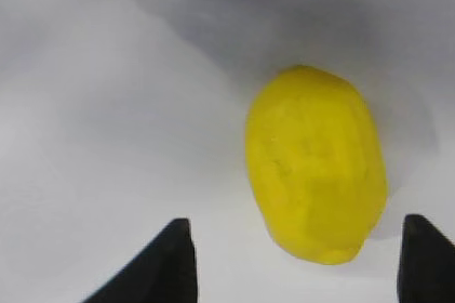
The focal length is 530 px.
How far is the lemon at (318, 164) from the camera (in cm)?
17.8
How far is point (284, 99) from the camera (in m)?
0.172
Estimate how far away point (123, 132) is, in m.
0.206
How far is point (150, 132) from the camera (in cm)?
20.6
